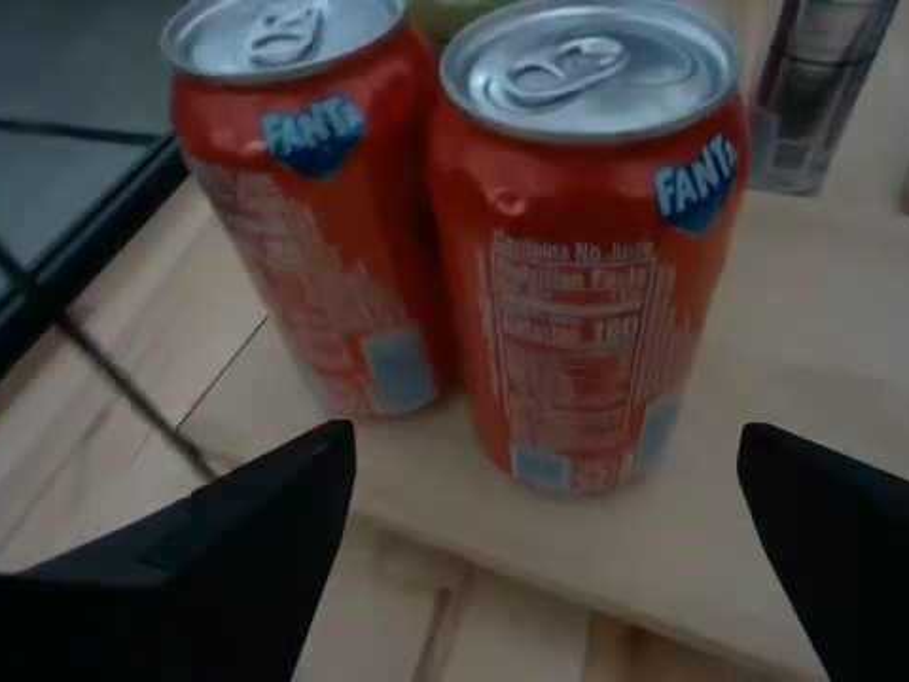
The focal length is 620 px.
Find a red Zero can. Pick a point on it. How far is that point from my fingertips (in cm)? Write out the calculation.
Where the fingertips would meet: pixel (555, 454), depth ≈ 11.0 cm
Red Zero can: pixel (589, 154), depth ≈ 10.1 cm
Ahead = object depth − fingertip depth = 10.1 − 11.0 = -0.9 cm
Right of the fingertips ≈ 0.5 cm
Down from the fingertips ≈ -5.1 cm
Distance = √(ahead² + right² + down²) = √((-0.9)² + 0.5² + (-5.1)²) = 5.2 cm
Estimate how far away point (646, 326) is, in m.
0.125
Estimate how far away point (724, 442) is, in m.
0.203
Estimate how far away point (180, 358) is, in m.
0.298
